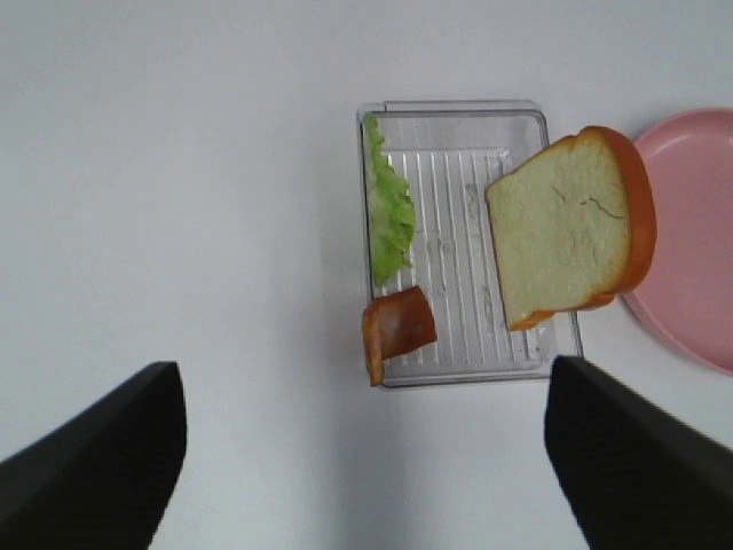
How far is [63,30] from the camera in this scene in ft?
1.42

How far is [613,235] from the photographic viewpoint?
299 mm

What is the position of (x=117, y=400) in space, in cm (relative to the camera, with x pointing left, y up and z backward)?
(4.2, -2.6, -9.8)

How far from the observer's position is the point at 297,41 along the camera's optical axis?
452mm

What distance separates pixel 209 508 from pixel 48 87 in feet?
1.04

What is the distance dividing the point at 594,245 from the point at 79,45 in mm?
392

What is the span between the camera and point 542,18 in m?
0.48

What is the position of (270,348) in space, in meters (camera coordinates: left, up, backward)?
(0.063, -0.067, -0.383)

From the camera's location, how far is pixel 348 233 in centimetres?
41.2

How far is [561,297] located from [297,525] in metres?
0.22

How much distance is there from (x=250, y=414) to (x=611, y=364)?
255mm

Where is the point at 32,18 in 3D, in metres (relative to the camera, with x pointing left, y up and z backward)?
(0.252, 0.175, -0.433)

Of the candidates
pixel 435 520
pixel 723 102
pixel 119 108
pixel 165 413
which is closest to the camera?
pixel 165 413

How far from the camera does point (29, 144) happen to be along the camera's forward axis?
0.40 metres

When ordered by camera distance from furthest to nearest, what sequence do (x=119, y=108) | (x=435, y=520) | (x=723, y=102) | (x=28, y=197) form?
(x=723, y=102)
(x=119, y=108)
(x=28, y=197)
(x=435, y=520)

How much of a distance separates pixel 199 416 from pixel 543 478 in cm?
23.1

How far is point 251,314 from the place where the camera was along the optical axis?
38.8 centimetres

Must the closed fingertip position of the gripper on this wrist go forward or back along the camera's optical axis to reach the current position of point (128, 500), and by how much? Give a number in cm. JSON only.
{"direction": "back", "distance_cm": 2.7}

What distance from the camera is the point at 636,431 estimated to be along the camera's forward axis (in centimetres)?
8.8

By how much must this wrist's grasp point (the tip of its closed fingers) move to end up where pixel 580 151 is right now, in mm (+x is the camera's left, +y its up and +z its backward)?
(-124, 88, -205)

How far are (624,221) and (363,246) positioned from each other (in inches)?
7.05

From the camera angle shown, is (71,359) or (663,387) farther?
(663,387)

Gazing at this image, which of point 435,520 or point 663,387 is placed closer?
point 435,520

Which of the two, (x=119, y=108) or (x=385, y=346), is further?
(x=119, y=108)

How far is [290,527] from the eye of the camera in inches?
13.98

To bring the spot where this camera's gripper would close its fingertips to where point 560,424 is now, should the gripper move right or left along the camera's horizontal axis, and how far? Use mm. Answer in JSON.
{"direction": "right", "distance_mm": 39}

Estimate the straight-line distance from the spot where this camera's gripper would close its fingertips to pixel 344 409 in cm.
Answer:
26.8
